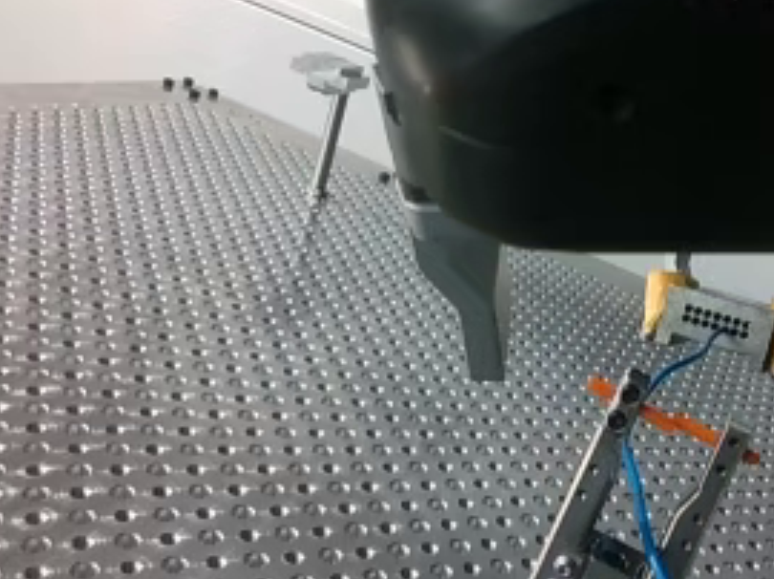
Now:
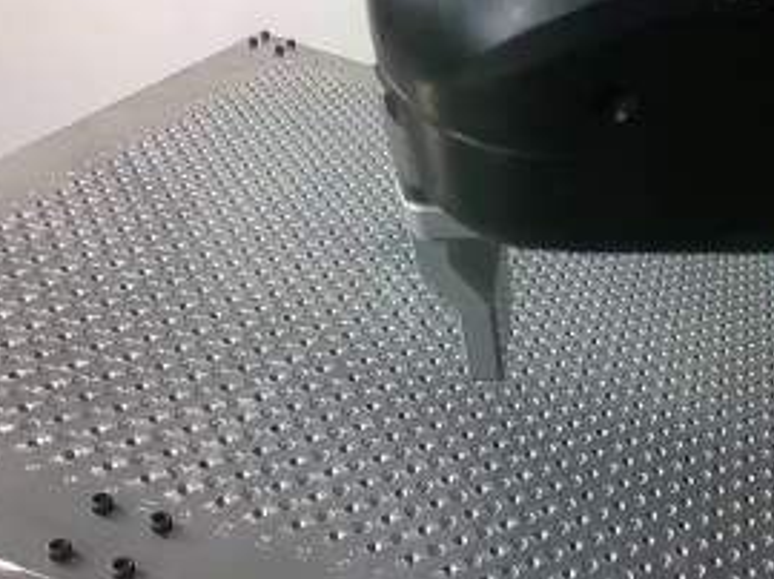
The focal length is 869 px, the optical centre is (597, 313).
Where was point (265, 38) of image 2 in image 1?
[186, 84]
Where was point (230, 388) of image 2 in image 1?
out of view
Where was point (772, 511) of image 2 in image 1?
out of view
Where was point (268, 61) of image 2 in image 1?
[173, 99]
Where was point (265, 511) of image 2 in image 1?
out of view
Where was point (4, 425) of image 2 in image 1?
out of view
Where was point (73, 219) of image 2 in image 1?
out of view
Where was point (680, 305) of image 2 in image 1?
[556, 392]
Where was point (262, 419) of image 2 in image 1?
out of view
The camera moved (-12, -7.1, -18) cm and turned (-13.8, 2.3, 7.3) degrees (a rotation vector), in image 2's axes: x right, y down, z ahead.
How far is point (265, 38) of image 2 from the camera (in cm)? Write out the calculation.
Match in image 1: (186, 84)
Lens distortion: small
With the camera's turn undone = (186, 84) rotated by (13.8, -2.3, -7.3) degrees = (58, -102)
Shift in x = 58 − 265 = -207 px
Pixels from centre = 58 − 597 = -539 px
Depth = (focal length × move right − pixels from centre × move ahead) ÷ shift = (869 × (-12) − (-539) × (-18)) ÷ (-207) = (-10428 − 9702) ÷ (-207) = -20130 ÷ (-207) = 97.2 cm
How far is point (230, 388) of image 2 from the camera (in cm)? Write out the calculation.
Match in image 1: out of view, so can't triangulate
Depth ≈ 51.2 cm
